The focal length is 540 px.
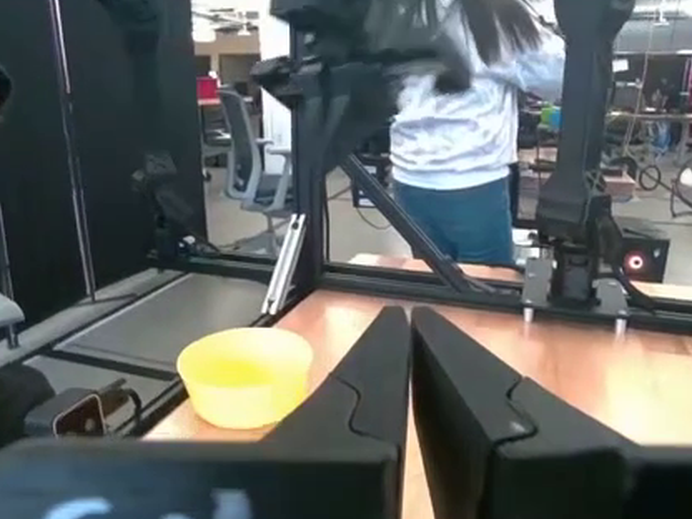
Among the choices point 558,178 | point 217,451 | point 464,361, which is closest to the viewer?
point 217,451

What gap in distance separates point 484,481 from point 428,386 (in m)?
0.024

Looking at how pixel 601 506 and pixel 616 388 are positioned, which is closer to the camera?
pixel 601 506

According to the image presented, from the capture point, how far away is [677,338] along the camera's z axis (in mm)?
652

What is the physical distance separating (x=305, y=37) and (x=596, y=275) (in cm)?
48.8

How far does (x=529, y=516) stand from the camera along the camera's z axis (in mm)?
52

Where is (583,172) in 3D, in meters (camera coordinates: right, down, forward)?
(0.278, -0.103, 0.626)

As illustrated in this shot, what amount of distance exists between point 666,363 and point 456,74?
1.408 ft

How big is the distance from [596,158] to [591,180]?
1.01 inches

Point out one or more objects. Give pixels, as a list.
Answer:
- person (464, 105)

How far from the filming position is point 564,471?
46 millimetres

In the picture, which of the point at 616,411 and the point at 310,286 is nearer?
the point at 616,411

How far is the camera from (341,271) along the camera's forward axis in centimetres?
85.3

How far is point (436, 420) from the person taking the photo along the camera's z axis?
0.084 m

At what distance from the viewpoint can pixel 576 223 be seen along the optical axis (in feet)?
2.085

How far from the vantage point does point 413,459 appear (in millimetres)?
431

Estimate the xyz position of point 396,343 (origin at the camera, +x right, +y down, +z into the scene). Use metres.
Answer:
(0.008, 0.014, 0.087)

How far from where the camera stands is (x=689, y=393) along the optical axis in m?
0.527
